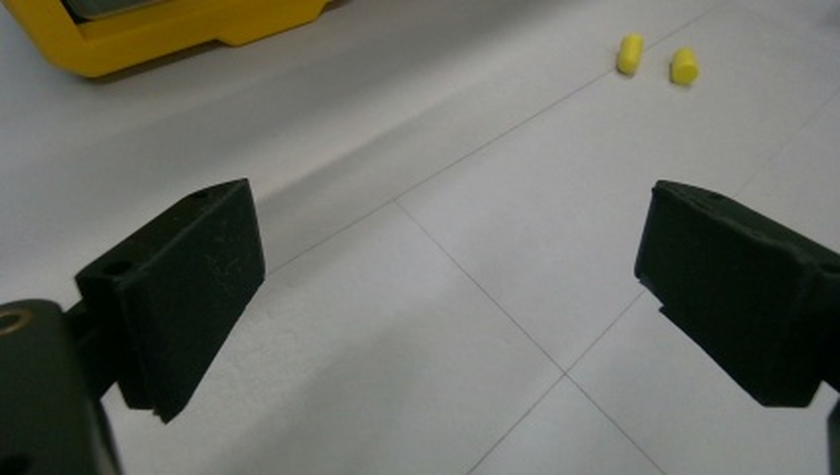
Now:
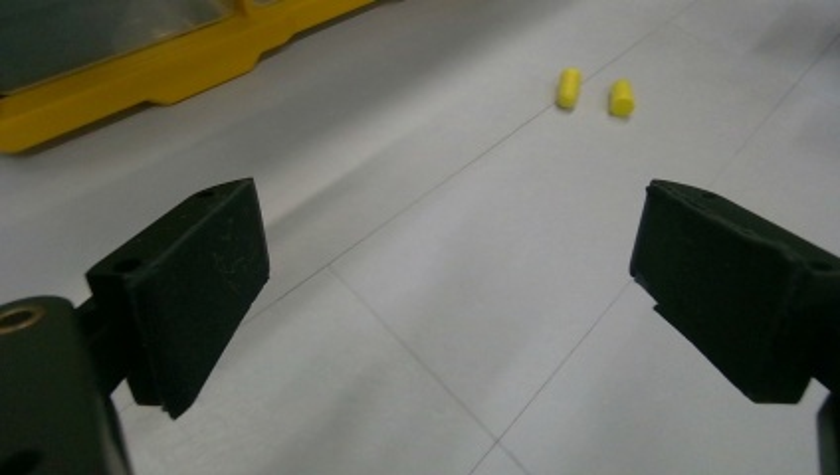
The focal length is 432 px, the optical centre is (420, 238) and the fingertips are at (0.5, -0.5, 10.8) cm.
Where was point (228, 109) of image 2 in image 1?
[293, 54]
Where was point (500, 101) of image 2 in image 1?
[560, 63]
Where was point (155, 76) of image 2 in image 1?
[225, 14]
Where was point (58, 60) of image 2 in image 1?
out of view
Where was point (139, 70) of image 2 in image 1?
[213, 6]
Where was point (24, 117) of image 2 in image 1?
[107, 41]
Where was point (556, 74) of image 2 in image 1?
[618, 40]
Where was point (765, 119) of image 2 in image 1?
[831, 96]
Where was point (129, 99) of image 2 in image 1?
[200, 36]
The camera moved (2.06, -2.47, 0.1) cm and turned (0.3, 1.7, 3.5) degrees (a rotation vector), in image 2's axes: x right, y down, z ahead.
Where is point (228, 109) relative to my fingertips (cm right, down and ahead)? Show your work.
In image 1: (293, 54)
Lens distortion: small
Without the rotation = (293, 54) rotated by (-0.3, -1.7, -3.5) degrees = (268, 63)
Parallax in y = 63 − 109 = -46 px
Pixels from centre = 63 − 238 = -175 px
Depth = (focal length × move down − pixels from centre × move ahead) / parallax = (432 × (-2.47) − (-175) × 0.1) / (-46) = (-1067.04 − (-17.5)) / (-46) = -1049.54 / (-46) = 22.8 cm
Right of the camera = (x − centre x) × depth / focal length = (228 − 420) × 22.8 / 432 = -10.1 cm
Down from the camera = (y − centre y) × depth / focal length = (109 − 238) × 22.8 / 432 = -6.8 cm
From the fingertips = (right, down, depth) − fingertips = (-10.1, -6.8, 22.8) − (0.5, -0.5, 10.8) = (-10.6, -6.3, 12.0) cm
Between the fingers? no
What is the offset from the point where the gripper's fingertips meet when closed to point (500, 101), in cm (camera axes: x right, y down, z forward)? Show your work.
In image 1: (560, 63)
Lens distortion: small
Without the rotation = (560, 63) rotated by (-0.3, -1.7, -3.5) degrees = (535, 59)
Parallax in y = 59 − 101 = -42 px
Pixels from centre = 59 − 238 = -179 px
Depth = (focal length × move down − pixels from centre × move ahead) / parallax = (432 × (-2.47) − (-179) × 0.1) / (-42) = (-1067.04 − (-17.9)) / (-42) = -1049.14 / (-42) = 25.0 cm
Right of the camera = (x − centre x) × depth / focal length = (500 − 420) × 25.0 / 432 = 4.6 cm
Down from the camera = (y − centre y) × depth / focal length = (101 − 238) × 25.0 / 432 = -7.9 cm
From the fingertips = (right, down, depth) − fingertips = (4.6, -7.9, 25.0) − (0.5, -0.5, 10.8) = (4.1, -7.4, 14.2) cm
Between the fingers? no
